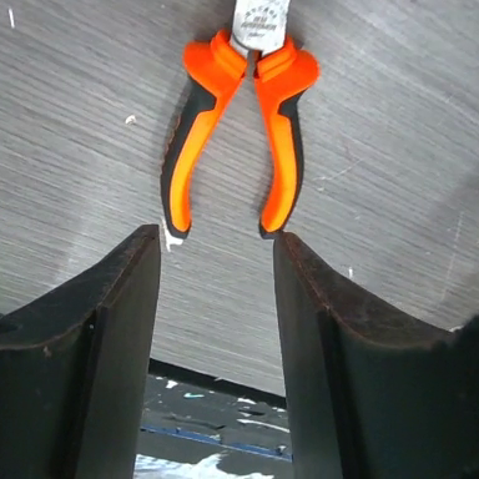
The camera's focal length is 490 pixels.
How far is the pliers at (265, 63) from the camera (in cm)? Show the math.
Real size: about 4.6 cm
Opposite edges: (185, 51), (318, 72)
Apparent size = sqrt((318 - 185)^2 + (72 - 51)^2) = 135 px
Distance from the camera = focal length * real size / apparent size = 490 * 4.6 / 135 = 16.7 cm
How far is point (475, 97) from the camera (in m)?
0.200
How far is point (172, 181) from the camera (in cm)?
19.6
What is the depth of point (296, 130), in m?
0.186
